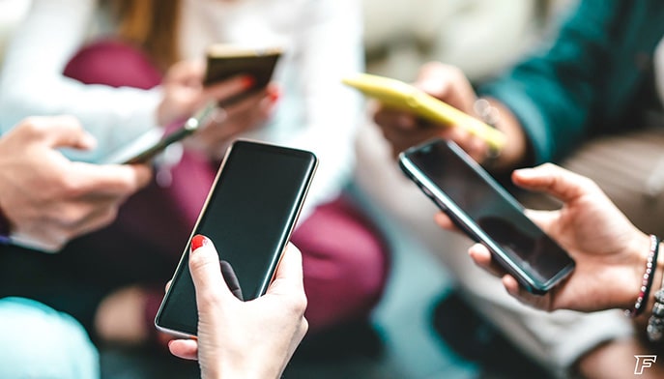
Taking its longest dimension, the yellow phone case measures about 14.1 cm.
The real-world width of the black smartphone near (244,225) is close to 6.2 cm.
